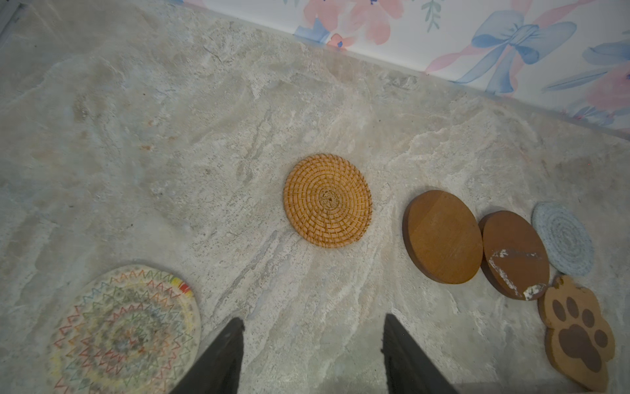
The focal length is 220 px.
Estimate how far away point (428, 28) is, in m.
0.331
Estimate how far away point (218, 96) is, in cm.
26.4
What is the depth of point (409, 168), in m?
0.302
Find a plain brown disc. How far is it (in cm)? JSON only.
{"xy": [440, 229], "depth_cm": 27.3}
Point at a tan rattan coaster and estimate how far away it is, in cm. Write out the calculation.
Location: (326, 190)
Opposite edges: (327, 154), (327, 247)
Span in pixels = 247 − 154 = 93 px
Actual span ≈ 10.5 cm
Distance from the camera = focal length × actual span ÷ span in pixels = 220 × 10.5 ÷ 93 = 24.8 cm
